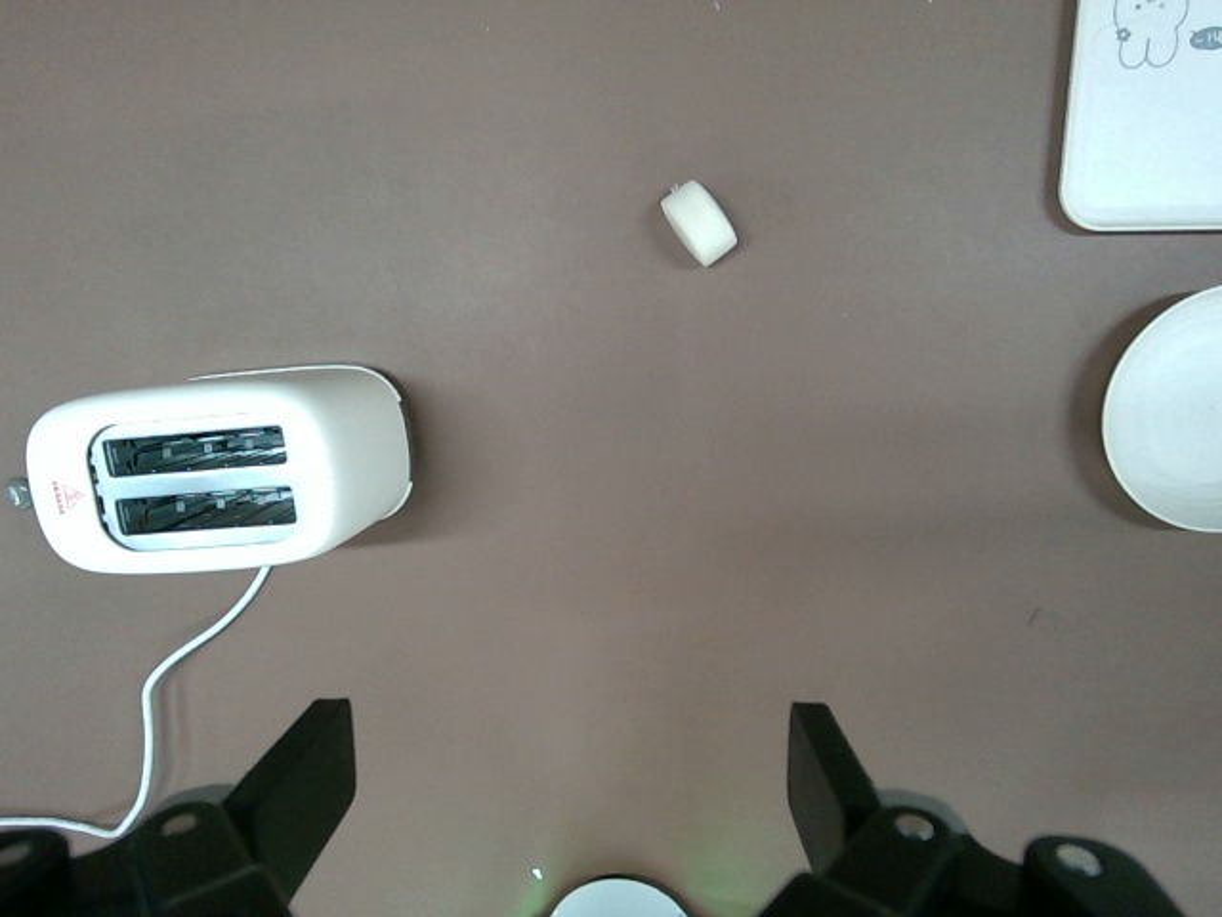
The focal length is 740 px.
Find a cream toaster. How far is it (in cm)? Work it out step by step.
Pixel: (222, 474)
Endpoints: (208, 376), (232, 570)
Apparent size = √((232 - 208)² + (570 - 376)²) = 195 px
Physical size ≈ 13.9 cm
Depth = focal length · physical size / apparent size = 740 · 13.9 / 195 = 52.7 cm
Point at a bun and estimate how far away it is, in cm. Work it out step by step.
Pixel: (699, 222)
Endpoints: (674, 186), (723, 256)
Apparent size = √((723 - 674)² + (256 - 186)²) = 85 px
Physical size ≈ 6.7 cm
Depth = focal length · physical size / apparent size = 740 · 6.7 / 85 = 58.3 cm
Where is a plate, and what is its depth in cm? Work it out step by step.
Pixel: (1169, 411)
Endpoints: (1161, 314), (1161, 520)
Apparent size = 520 - 314 = 206 px
Physical size ≈ 16.8 cm
Depth = focal length · physical size / apparent size = 740 · 16.8 / 206 = 60.3 cm
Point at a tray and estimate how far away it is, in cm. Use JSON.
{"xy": [1146, 115], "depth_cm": 56.7}
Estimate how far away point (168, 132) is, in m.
0.613
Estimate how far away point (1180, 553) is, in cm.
63.0
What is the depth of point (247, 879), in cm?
9.0
